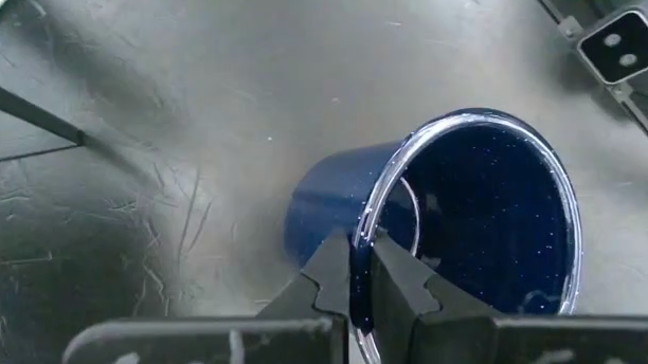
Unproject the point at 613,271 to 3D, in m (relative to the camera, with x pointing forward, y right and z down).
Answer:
(0.246, 0.212, 0.065)

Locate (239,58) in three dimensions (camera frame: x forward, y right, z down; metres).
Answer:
(0.231, -0.056, -0.083)

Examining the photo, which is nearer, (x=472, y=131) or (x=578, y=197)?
(x=472, y=131)

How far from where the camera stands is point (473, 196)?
0.158 m

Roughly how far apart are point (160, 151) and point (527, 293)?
0.212 m

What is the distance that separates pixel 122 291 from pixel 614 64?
37.1cm

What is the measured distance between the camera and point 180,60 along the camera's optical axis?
22.6 cm

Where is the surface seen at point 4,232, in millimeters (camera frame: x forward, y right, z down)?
(197, -185, 29)

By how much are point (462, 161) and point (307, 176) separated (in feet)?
0.304

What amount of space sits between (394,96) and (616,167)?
0.182m

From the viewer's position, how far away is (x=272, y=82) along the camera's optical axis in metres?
0.232

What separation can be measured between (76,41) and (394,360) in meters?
0.260

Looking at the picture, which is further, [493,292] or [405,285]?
[493,292]

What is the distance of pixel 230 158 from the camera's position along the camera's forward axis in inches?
8.71

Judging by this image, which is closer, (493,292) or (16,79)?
(493,292)

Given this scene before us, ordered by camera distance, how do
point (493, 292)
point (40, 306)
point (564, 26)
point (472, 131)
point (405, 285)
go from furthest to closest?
point (564, 26), point (40, 306), point (493, 292), point (472, 131), point (405, 285)

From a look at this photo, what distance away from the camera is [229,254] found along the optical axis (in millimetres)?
212

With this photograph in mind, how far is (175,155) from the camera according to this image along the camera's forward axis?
0.711 ft

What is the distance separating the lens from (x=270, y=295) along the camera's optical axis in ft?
0.696

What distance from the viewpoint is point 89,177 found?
20.8 centimetres

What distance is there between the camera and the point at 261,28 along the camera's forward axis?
237mm

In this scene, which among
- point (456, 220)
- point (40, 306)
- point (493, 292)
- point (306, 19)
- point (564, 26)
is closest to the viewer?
point (493, 292)

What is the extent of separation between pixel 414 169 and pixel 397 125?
0.078 meters
